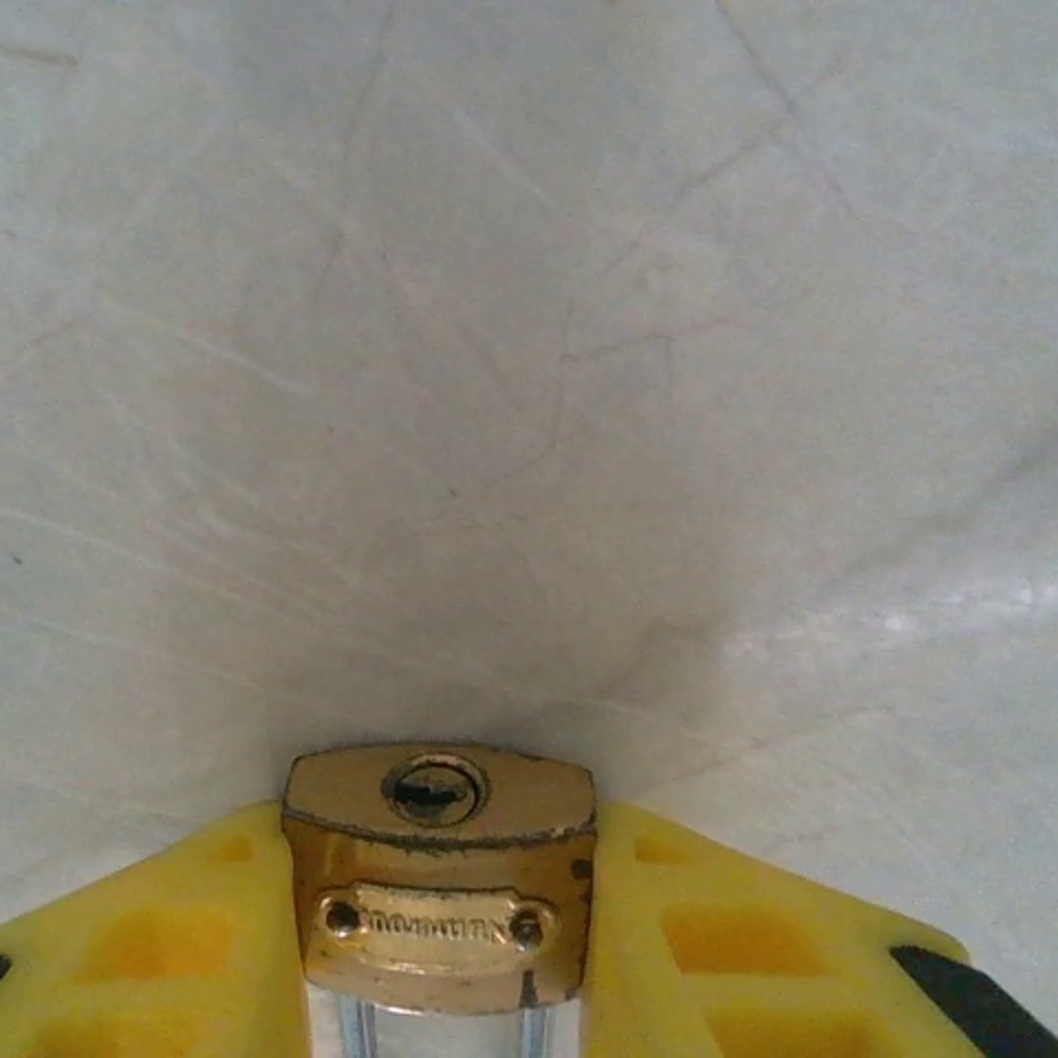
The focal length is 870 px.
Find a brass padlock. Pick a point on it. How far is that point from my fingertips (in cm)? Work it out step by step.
Where the fingertips would meet: at (444, 859), depth: about 9.3 cm
Brass padlock: at (439, 871), depth: about 7.9 cm
Ahead = object depth - fingertip depth = 7.9 - 9.3 = -1.4 cm
Right of the fingertips: about -0.1 cm
Down from the fingertips: about -0.4 cm
Distance = sqrt(ahead^2 + right^2 + down^2) = sqrt((-1.4)^2 + (-0.1)^2 + (-0.4)^2) = 1.5 cm
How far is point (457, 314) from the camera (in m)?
0.069
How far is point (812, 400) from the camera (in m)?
0.072
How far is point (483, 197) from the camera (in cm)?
6.5
